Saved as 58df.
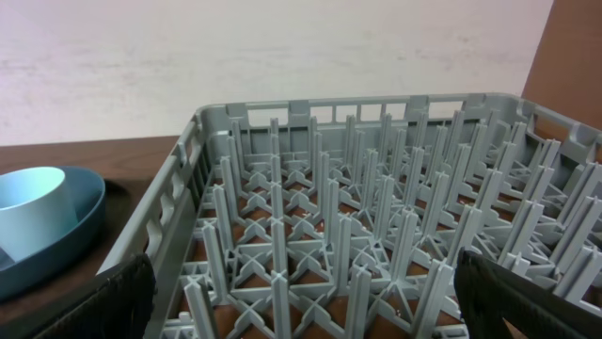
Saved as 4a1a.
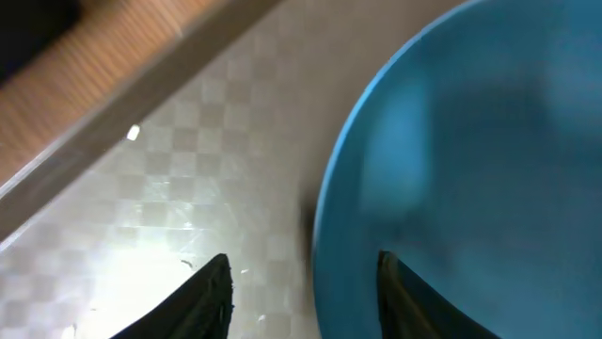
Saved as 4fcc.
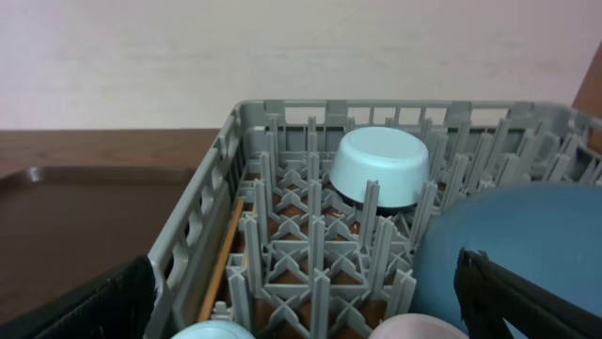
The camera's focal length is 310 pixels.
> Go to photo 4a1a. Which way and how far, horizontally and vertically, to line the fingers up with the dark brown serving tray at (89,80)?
left 107 mm, then up 48 mm
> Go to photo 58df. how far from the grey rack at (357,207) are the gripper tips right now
299 mm
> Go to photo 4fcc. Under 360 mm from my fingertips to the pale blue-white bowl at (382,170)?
yep
